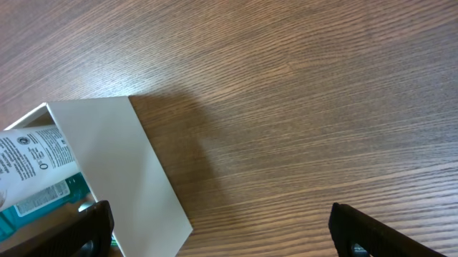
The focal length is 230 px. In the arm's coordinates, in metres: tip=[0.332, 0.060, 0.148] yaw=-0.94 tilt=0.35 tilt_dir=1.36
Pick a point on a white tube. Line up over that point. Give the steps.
White tube: at (37, 161)
Going straight down, the gripper lands at: (262, 136)
Offset right in the image: about -0.171 m
Offset up in the image: about -0.009 m
Image right, in the arm's axes = (cos(yaw), sin(yaw)) = (cos(-0.94), sin(-0.94)) = (0.590, -0.808)
Image up, in the arm's axes = (-sin(yaw), cos(yaw)) = (0.808, 0.590)
Move = offset right * image right + offset up * image up = -0.171 * (0.590, -0.808) + (-0.009) * (0.808, 0.590) = (-0.108, 0.133) m
New position = tip + move = (0.332, 0.060) + (-0.108, 0.133) = (0.224, 0.193) m
Length of the move = sqrt((-0.108)^2 + 0.133^2) = 0.171 m
Already lined up (within 0.02 m)? 0.171 >= 0.02, so no
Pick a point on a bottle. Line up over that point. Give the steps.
Bottle: at (69, 191)
Going straight down, the gripper lands at: (262, 136)
Offset right in the image: about -0.224 m
Offset up in the image: about -0.073 m
Image right, in the arm's axes = (cos(yaw), sin(yaw)) = (cos(-0.94), sin(-0.94)) = (0.590, -0.808)
Image up, in the arm's axes = (-sin(yaw), cos(yaw)) = (0.808, 0.590)
Move = offset right * image right + offset up * image up = -0.224 * (0.590, -0.808) + (-0.073) * (0.808, 0.590) = (-0.191, 0.138) m
New position = tip + move = (0.332, 0.060) + (-0.191, 0.138) = (0.141, 0.198) m
Length of the move = sqrt((-0.191)^2 + 0.138^2) = 0.236 m
Already lined up (within 0.02 m)? 0.236 >= 0.02, so no
